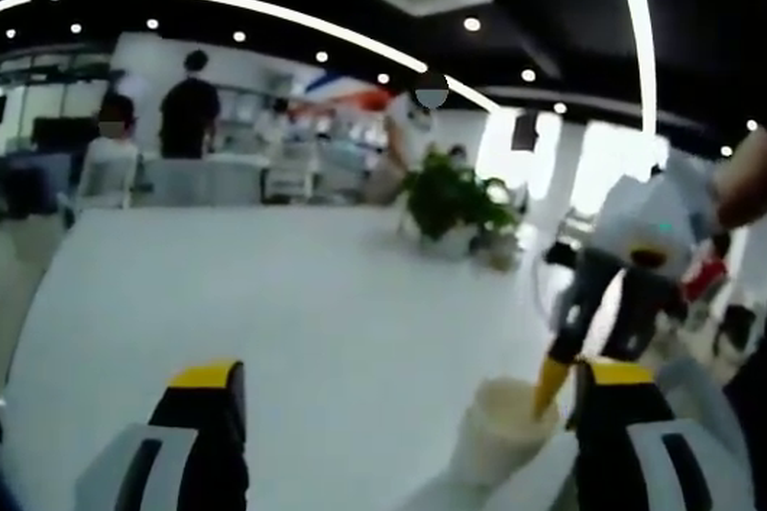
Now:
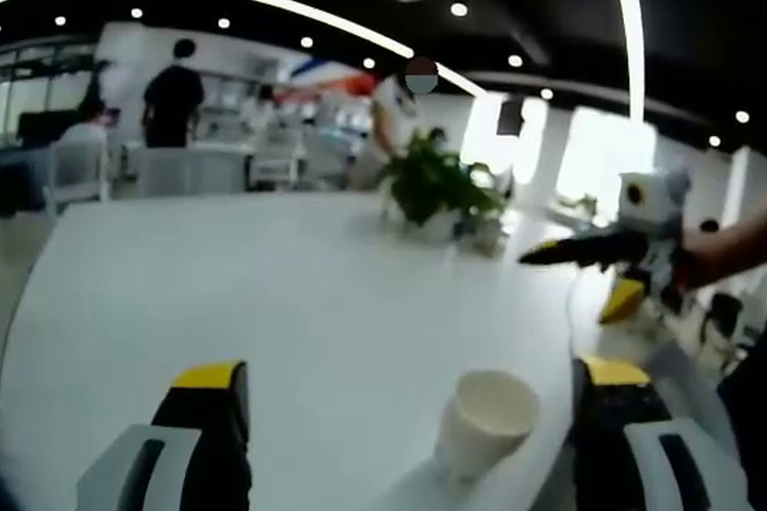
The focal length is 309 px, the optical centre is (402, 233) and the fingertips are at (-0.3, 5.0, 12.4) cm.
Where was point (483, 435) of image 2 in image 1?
[501, 443]
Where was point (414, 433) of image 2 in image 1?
[431, 443]
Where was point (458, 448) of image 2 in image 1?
[475, 457]
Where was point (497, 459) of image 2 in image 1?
[514, 467]
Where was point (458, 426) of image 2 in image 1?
[475, 435]
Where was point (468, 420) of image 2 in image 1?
[485, 428]
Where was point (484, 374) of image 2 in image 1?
[500, 382]
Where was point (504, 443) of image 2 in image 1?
[521, 451]
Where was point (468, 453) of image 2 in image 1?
[485, 462]
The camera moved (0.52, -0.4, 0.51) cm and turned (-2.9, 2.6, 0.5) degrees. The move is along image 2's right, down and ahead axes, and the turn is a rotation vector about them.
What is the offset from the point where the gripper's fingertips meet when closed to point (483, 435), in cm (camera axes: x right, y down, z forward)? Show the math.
Match in image 1: (501, 443)
Lens distortion: too large to triangulate
Estimated depth ≈ 17.1 cm
Right of the camera ≈ 5.5 cm
Down from the camera ≈ 13.7 cm
Offset = (right, down, depth) - fingertips = (5.5, 13.7, 17.1) - (-0.3, 5.0, 12.4) = (5.8, 8.7, 4.7) cm
Is that point where the fingertips would close? no
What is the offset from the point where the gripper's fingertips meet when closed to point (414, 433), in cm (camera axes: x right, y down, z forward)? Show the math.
Match in image 1: (431, 443)
Lens distortion: too large to triangulate
Estimated depth ≈ 26.9 cm
Right of the camera ≈ 1.2 cm
Down from the camera ≈ 20.6 cm
Offset = (right, down, depth) - fingertips = (1.2, 20.6, 26.9) - (-0.3, 5.0, 12.4) = (1.5, 15.6, 14.5) cm
Is that point where the fingertips would close? no
